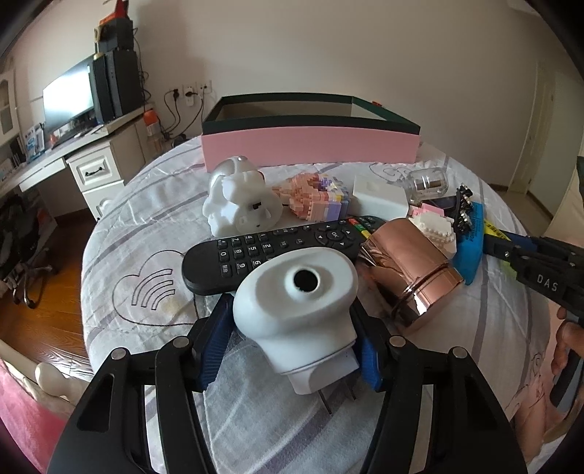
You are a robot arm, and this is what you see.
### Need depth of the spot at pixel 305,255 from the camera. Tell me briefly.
About 8.4 cm.

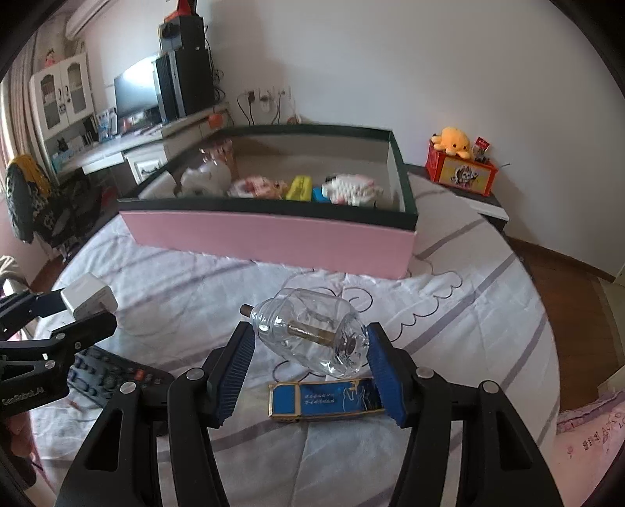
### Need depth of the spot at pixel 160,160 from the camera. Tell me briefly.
About 80.5 cm.

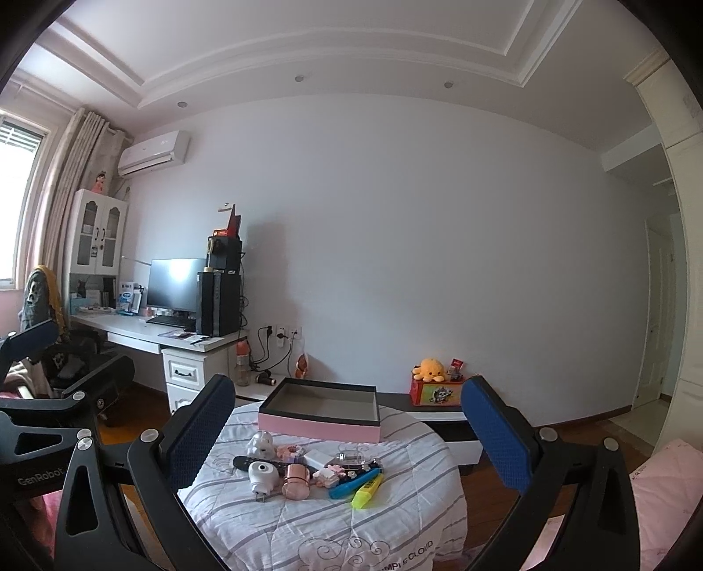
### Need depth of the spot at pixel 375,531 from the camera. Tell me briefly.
About 27.5 cm.

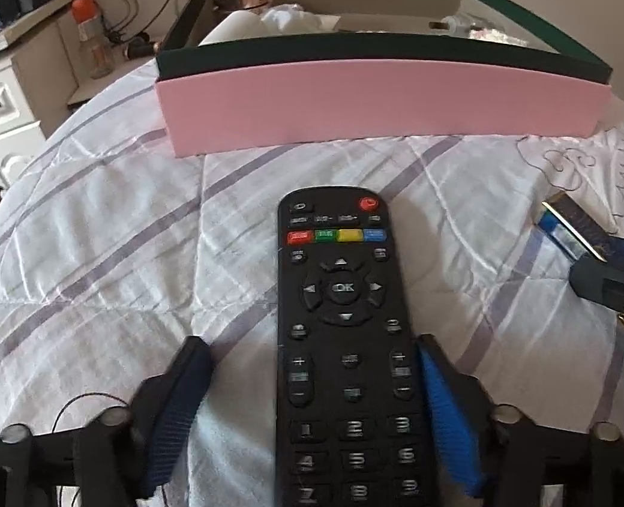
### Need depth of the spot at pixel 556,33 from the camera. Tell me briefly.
About 20.0 cm.

